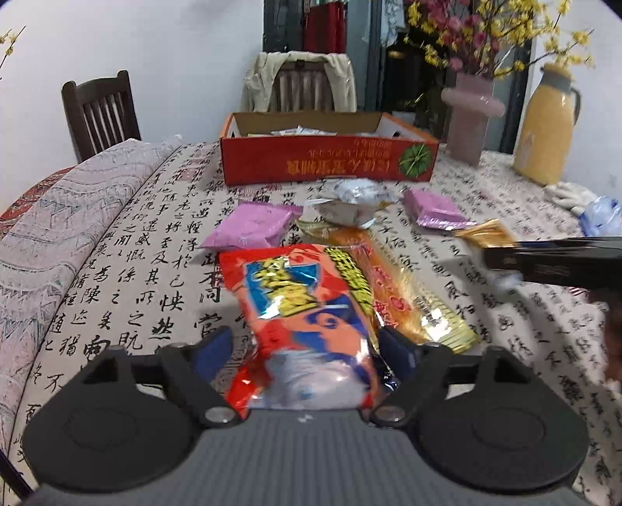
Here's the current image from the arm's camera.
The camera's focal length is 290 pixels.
| est. distance the folded quilt @ 58,218 to point 291,151 | 0.34 m |
| the folded quilt @ 58,218 distance from viewpoint | 0.29 m |
| camera-to-table @ 194,211 distance | 0.33 m |
| point 291,151 range from camera | 0.37 m |
| range to point 512,113 | 1.90 m |
| lens-to-point 388,35 distance | 1.83 m |
| deeper of point 341,301 and point 219,22 | Point 219,22 |
| Euclidean distance the table @ 194,211 to point 512,113 | 2.84 m |
